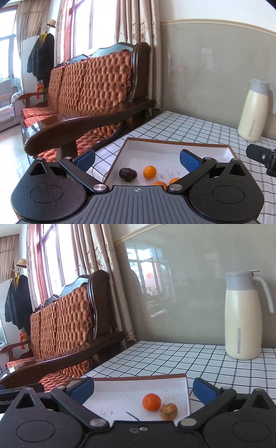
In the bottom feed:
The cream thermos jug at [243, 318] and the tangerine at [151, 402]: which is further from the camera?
The cream thermos jug.
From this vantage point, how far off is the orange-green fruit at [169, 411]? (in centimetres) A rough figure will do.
26 centimetres.
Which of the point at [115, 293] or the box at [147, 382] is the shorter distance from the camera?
The box at [147, 382].
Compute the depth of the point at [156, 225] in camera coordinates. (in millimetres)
562 millimetres.
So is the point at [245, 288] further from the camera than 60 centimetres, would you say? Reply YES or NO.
NO.
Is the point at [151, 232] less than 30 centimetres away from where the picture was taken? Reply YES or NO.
NO.
